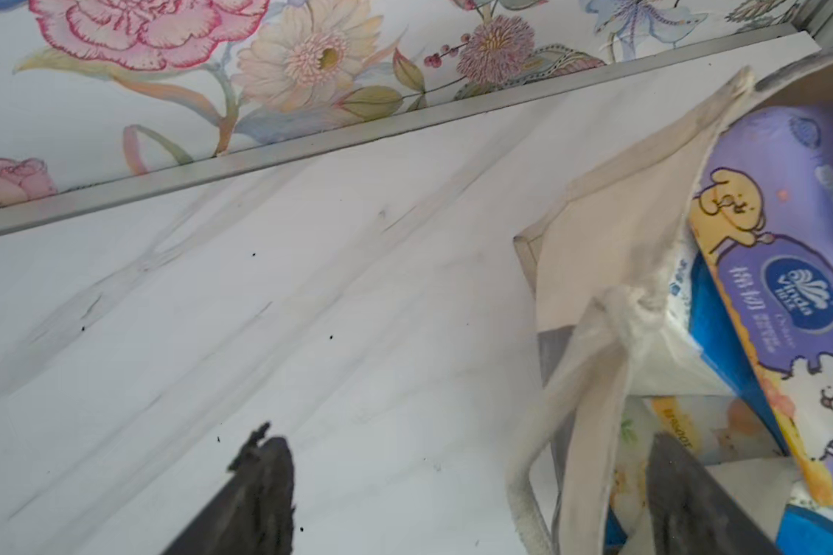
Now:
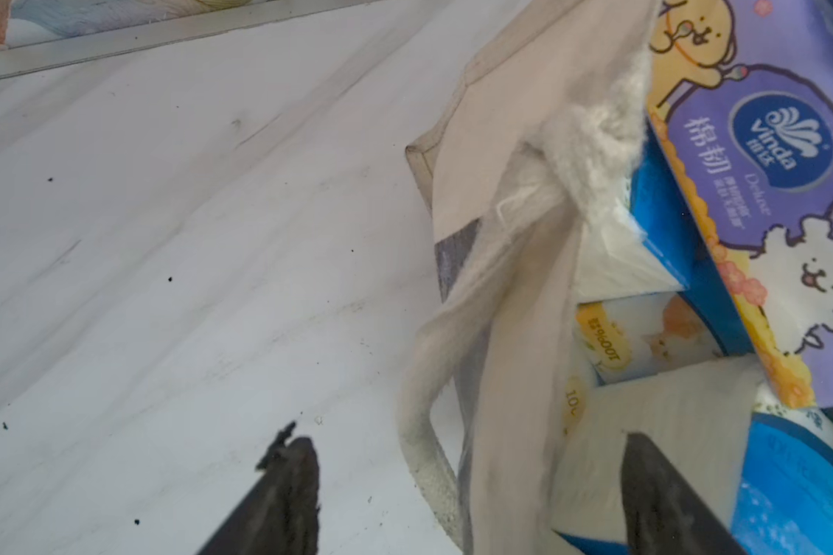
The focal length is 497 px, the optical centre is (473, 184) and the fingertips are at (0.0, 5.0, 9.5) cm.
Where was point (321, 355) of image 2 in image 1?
[442, 411]
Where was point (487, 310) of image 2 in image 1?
[573, 400]
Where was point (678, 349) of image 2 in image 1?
[742, 444]
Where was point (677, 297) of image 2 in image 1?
[738, 400]
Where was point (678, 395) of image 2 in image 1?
[736, 483]
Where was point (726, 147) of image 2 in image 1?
[760, 291]
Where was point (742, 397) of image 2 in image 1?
[781, 490]
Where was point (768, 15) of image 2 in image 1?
[787, 201]
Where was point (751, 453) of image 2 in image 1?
[782, 536]
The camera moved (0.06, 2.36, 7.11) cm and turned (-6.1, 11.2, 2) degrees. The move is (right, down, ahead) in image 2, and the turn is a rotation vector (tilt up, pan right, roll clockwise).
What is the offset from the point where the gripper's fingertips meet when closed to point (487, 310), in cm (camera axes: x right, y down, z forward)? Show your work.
In image 1: (573, 400)
Lens distortion: small, but non-square pixels can throw off triangulation
Depth ≈ 9.7 cm
Right of the camera ≈ 0.3 cm
Down from the camera ≈ 2.3 cm
From the fingertips = (right, down, depth) - fingertips = (0.3, 2.3, 9.7) - (0.0, 5.0, 9.5) = (0.3, -2.7, 0.2) cm
Between the fingers? no
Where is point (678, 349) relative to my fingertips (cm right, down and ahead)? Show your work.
In image 1: (742, 444)
Lens distortion: small
Corrected for the turn = (742, 444) rotated by (6.1, -11.2, -2) degrees = (625, 356)
Shift in x = 625 - 678 = -53 px
Pixels from centre = 625 - 473 = 152 px
Depth = (focal length * move right - pixels from centre * move ahead) / shift = (497 * 0.06 - 152 * 7.11) / (-53) = (29.82 - 1080.72) / (-53) = -1050.9 / (-53) = 19.8 cm
Right of the camera ≈ 8.2 cm
Down from the camera ≈ 6.2 cm
From the fingertips = (right, down, depth) - fingertips = (8.2, 6.2, 19.8) - (0.0, 5.0, 9.5) = (8.2, 1.2, 10.3) cm
Between the fingers? no
